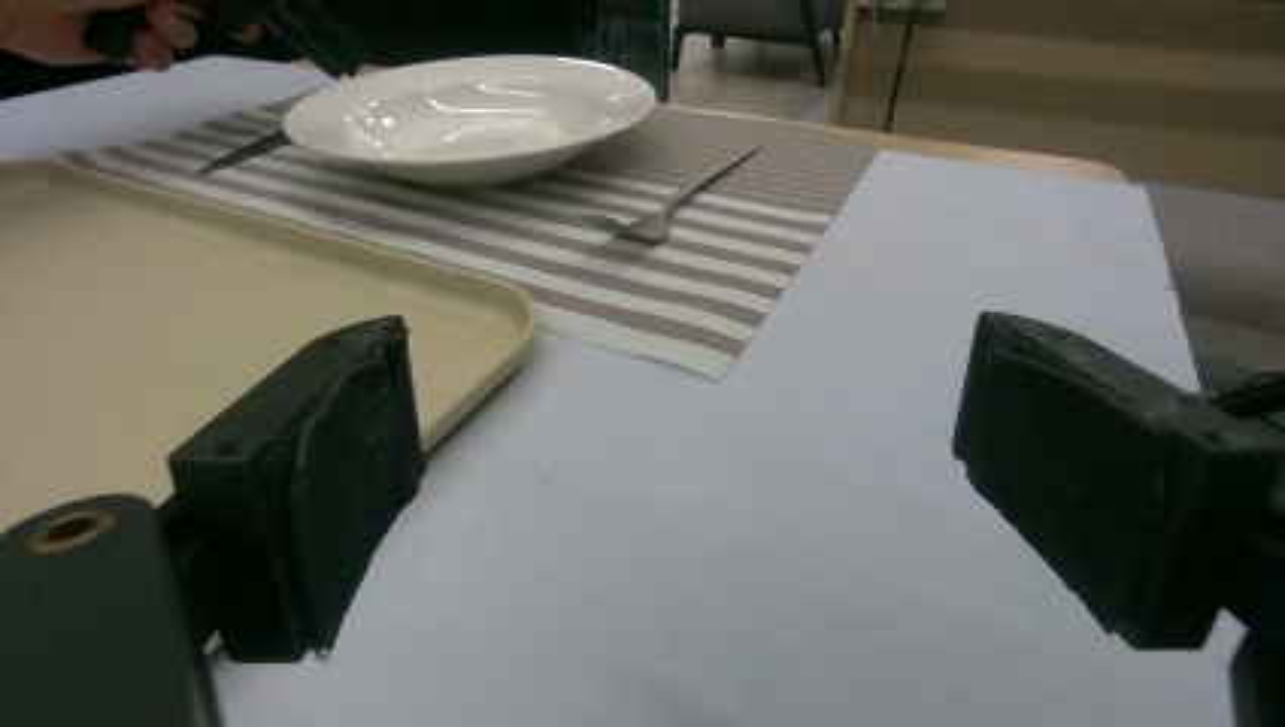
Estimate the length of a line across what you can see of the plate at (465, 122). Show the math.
Real span: about 19.4 cm
Opposite edges: (286, 121), (634, 121)
Span in pixels = 634 - 286 = 348 px
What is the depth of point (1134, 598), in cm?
7.0
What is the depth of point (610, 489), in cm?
19.3
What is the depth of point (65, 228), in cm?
32.9
